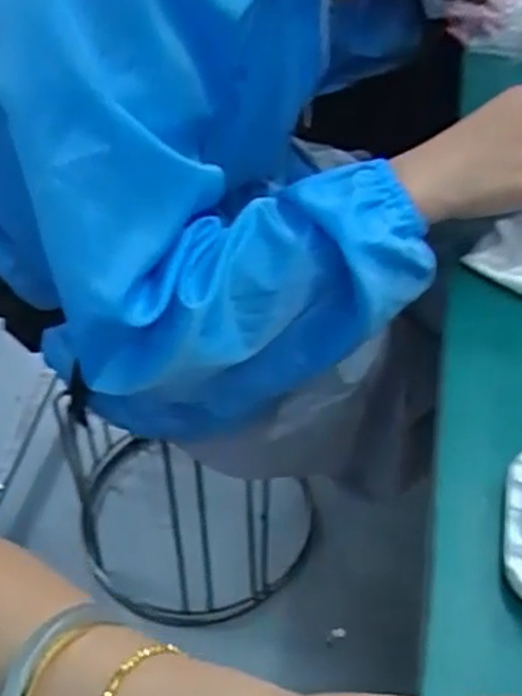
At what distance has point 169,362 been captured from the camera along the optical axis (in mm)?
493

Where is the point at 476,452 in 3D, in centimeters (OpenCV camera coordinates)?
(14.1, 6.8, 51.8)

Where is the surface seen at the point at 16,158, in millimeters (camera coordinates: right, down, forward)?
(-138, -106, 456)

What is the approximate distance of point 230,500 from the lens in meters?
1.286

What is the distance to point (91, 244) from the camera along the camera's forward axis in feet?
1.462

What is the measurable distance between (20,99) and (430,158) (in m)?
0.248

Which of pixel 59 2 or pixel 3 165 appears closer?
pixel 59 2

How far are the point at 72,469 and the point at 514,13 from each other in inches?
32.05

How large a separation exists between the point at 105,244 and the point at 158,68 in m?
0.100

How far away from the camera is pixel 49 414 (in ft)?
3.736

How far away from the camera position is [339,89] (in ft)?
3.445

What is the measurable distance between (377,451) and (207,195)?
426mm

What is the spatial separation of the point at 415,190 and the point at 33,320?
39.7cm

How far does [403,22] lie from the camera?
925mm

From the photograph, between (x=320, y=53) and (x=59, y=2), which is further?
(x=320, y=53)

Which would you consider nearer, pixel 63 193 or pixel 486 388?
pixel 63 193

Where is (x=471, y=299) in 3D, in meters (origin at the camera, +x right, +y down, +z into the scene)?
(0.138, -0.032, 0.527)

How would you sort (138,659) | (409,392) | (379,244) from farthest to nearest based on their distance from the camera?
(409,392) > (379,244) > (138,659)

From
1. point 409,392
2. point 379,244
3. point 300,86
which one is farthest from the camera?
point 409,392

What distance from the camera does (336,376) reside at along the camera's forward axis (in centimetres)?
74.7

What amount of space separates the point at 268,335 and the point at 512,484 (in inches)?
7.18

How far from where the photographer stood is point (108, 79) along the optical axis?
0.428 metres

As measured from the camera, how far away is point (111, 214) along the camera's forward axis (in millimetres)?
442
